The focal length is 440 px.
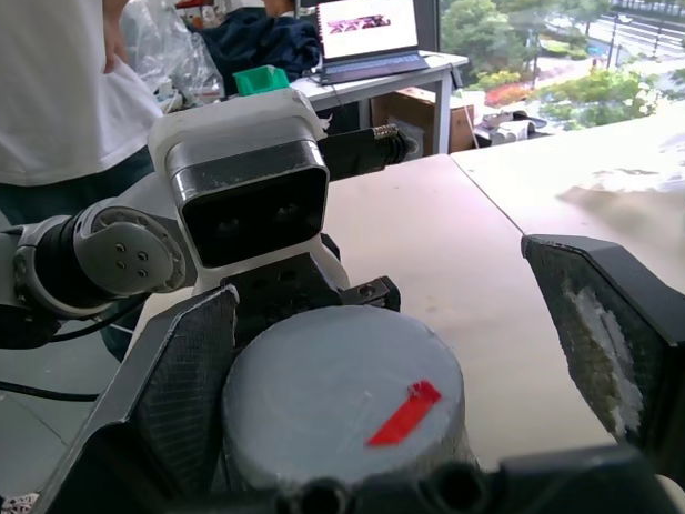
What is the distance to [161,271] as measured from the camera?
233 millimetres

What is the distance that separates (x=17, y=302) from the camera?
25.3 cm

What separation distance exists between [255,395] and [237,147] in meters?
0.069

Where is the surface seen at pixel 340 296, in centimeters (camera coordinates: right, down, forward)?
(-0.1, 1.4, 15.6)

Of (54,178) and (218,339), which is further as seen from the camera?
(54,178)

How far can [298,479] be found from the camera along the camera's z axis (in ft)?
0.225

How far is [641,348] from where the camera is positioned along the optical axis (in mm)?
62

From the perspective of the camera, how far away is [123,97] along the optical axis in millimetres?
877

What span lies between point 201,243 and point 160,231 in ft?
0.369

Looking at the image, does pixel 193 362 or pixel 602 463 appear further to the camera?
pixel 193 362

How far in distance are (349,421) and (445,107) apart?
4.826 feet

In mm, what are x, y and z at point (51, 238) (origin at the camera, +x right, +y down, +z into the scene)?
(-165, -11, 245)

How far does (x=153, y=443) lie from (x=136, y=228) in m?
0.178

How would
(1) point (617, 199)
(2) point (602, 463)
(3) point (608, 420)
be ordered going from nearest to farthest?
(2) point (602, 463), (3) point (608, 420), (1) point (617, 199)

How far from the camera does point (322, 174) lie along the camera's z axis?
118mm

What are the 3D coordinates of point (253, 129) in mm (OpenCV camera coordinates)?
(-25, -36, 124)

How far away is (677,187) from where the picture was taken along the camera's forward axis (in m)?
0.492

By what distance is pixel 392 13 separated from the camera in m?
1.376

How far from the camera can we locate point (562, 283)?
8.4 cm

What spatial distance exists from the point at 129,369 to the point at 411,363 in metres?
0.050

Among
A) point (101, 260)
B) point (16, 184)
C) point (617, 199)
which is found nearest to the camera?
point (101, 260)

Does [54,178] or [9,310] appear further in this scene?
[54,178]

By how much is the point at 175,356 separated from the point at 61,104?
96.5cm
